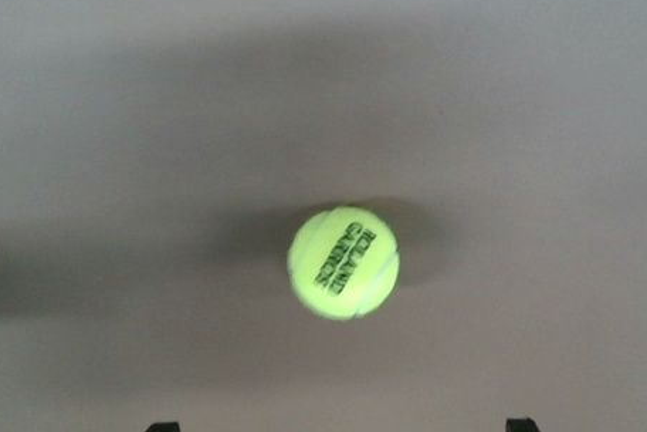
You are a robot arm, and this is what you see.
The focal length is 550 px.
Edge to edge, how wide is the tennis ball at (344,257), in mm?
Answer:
about 68 mm
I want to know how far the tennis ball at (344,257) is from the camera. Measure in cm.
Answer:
about 32.3 cm
